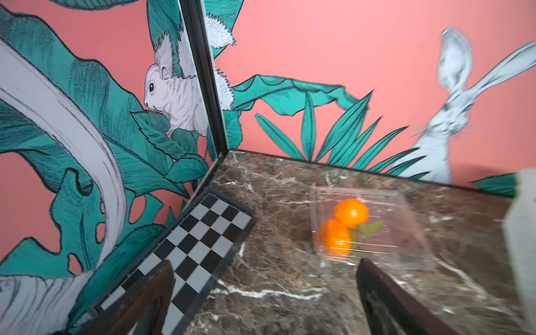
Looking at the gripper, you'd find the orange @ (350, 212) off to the right in this shot.
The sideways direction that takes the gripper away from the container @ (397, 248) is left.
